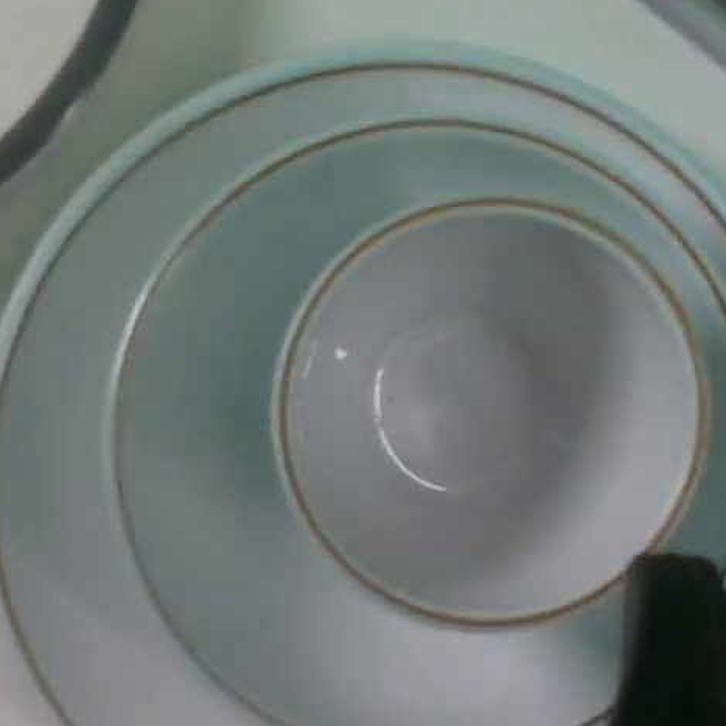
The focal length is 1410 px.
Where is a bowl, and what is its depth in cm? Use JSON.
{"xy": [490, 406], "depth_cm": 32.1}
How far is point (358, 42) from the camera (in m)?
0.301
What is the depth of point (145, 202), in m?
0.294
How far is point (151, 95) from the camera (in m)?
0.320
